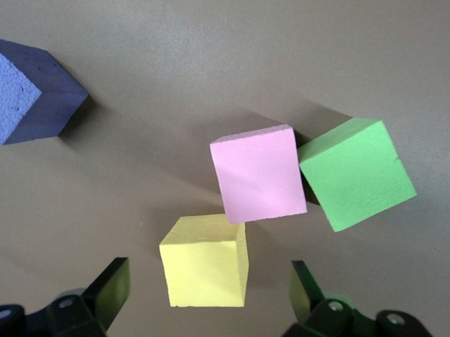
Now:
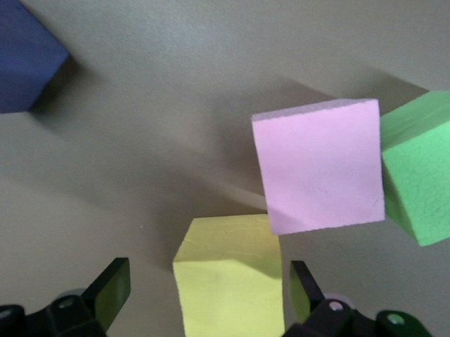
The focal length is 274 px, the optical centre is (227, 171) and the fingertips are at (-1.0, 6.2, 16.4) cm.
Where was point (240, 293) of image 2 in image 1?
[209, 269]
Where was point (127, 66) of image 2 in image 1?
[130, 102]
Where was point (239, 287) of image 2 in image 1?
[208, 264]
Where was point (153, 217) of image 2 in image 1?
[150, 216]
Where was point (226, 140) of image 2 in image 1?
[203, 156]
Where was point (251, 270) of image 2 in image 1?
[215, 251]
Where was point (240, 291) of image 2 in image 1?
[208, 267]
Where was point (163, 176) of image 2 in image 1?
[157, 184]
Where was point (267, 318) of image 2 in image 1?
[230, 289]
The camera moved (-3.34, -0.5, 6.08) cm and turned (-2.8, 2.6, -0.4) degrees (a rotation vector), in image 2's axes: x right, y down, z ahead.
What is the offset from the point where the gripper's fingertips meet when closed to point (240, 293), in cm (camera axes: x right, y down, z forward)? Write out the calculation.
In image 1: (209, 269)
Lens distortion: small
With the camera's turn undone = (209, 269) rotated by (2.8, -2.6, 0.4) degrees = (196, 254)
Parallax in x = 196 - 240 = -44 px
Pixels from centre = 196 - 227 = -31 px
Depth = (focal length * move right - pixels from centre * move ahead) / parallax = (274 * (-3.34) - (-31) * 6.08) / (-44) = (-915.16 - (-188.48)) / (-44) = -726.68 / (-44) = 16.5 cm
Right of the camera ≈ 0.8 cm
Down from the camera ≈ 7.5 cm
Offset = (right, down, depth) - fingertips = (0.8, 7.5, 16.5) - (-1.0, 6.2, 16.4) = (1.8, 1.3, 0.1) cm
Between the fingers? maybe
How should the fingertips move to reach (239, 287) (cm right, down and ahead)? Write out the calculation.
In image 1: (208, 264)
Lens distortion: small
With the camera's turn undone = (208, 264) rotated by (2.8, -2.6, 0.4) degrees = (195, 249)
Parallax in x = 195 - 239 = -44 px
Pixels from centre = 195 - 227 = -32 px
Depth = (focal length * move right - pixels from centre * move ahead) / parallax = (274 * (-3.34) - (-32) * 6.08) / (-44) = (-915.16 - (-194.56)) / (-44) = -720.6 / (-44) = 16.4 cm
Right of the camera = (x - centre x) * depth / focal length = (239 - 227) * 16.4 / 274 = 0.7 cm
Down from the camera = (y - centre y) * depth / focal length = (287 - 171) * 16.4 / 274 = 6.9 cm
Offset = (right, down, depth) - fingertips = (0.7, 6.9, 16.4) - (-1.0, 6.2, 16.4) = (1.7, 0.7, 0.0) cm
Between the fingers? yes
